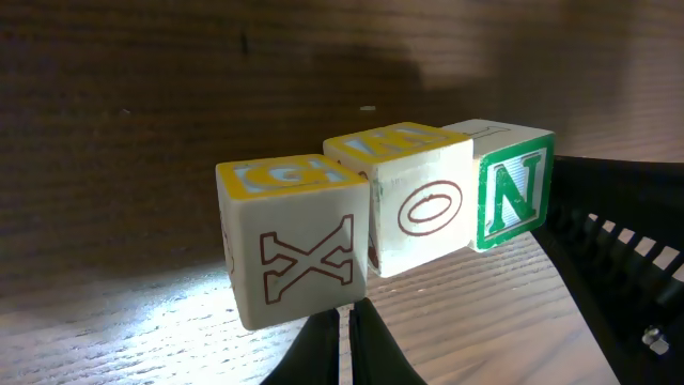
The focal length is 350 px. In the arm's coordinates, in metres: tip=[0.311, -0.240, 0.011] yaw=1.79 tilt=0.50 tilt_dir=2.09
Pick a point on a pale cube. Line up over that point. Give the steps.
Pale cube: pixel (293, 198)
Where the gripper would land: (312, 279)
Error right in the picture ≈ -0.015 m
Error up in the picture ≈ 0.040 m
Picture right, in the arm's axes = (cos(yaw), sin(yaw)) = (cos(1.79), sin(1.79)) = (-0.217, 0.976)
Picture up, in the arm's axes = (-sin(yaw), cos(yaw)) = (-0.976, -0.217)
Move = error right × picture right + error up × picture up = -0.015 × (-0.217, 0.976) + 0.040 × (-0.976, -0.217) = (-0.036, -0.023) m
Goal = tip + move = (0.311, -0.240) + (-0.036, -0.023) = (0.275, -0.263) m
Length of the move = √((-0.036)² + (-0.023)²) = 0.043 m
Already lined up (within 0.02 m)? 0.043 ≥ 0.02, so no
